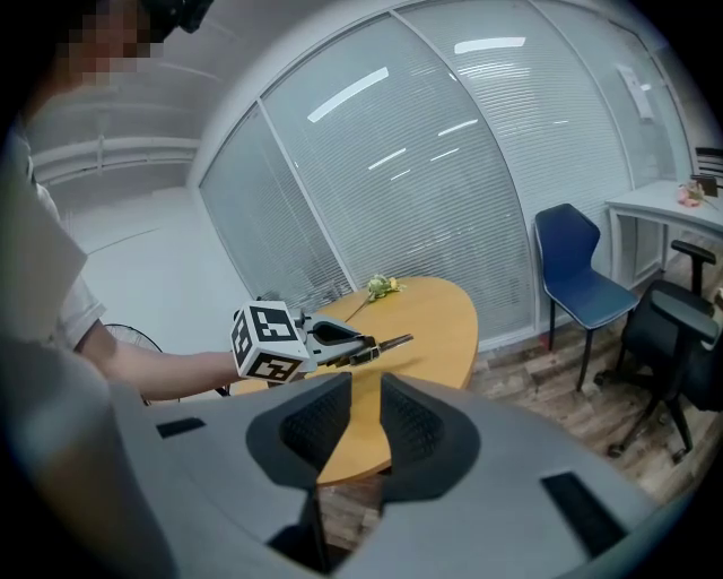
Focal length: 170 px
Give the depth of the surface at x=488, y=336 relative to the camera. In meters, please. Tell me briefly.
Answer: It's 0.983 m away.
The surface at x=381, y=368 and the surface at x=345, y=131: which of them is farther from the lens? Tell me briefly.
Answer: The surface at x=345, y=131 lies farther out.
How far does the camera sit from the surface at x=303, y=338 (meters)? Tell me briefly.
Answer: Its depth is about 0.226 m.
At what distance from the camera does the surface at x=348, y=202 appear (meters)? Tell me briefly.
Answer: About 0.905 m from the camera.
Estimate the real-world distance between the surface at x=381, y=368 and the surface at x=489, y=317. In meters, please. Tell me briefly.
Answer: Close to 0.928 m.
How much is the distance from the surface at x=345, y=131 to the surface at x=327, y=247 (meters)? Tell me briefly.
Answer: ~0.692 m
